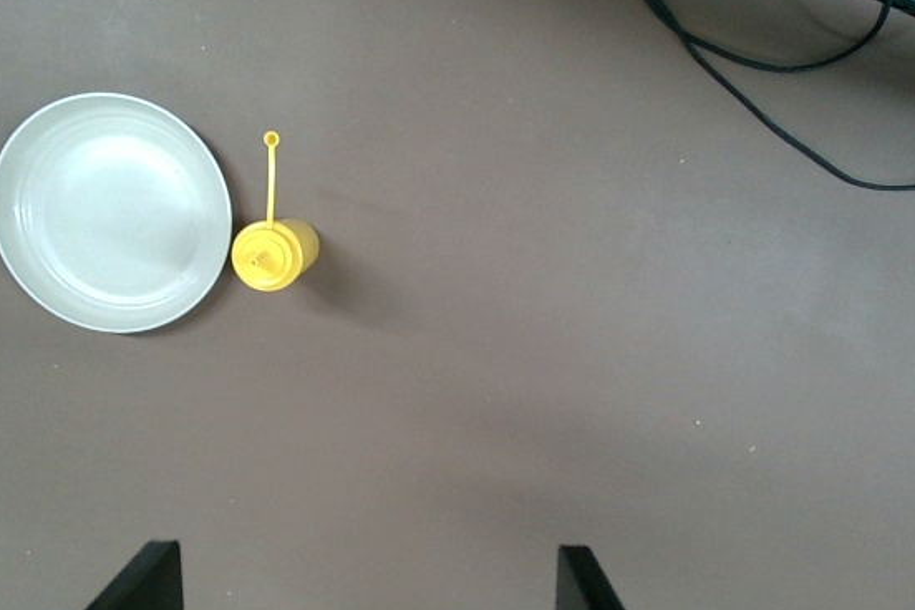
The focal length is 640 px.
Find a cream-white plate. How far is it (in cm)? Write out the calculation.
Pixel: (108, 198)
Opposite edges: (111, 93), (111, 330)
Size in the image = 330 - 93 = 237 px
Real size ≈ 19.8 cm
Distance = focal length × real size / size in the image = 640 × 19.8 / 237 = 53.5 cm
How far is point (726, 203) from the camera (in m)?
0.59
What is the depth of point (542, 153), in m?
0.57
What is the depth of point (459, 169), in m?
0.57
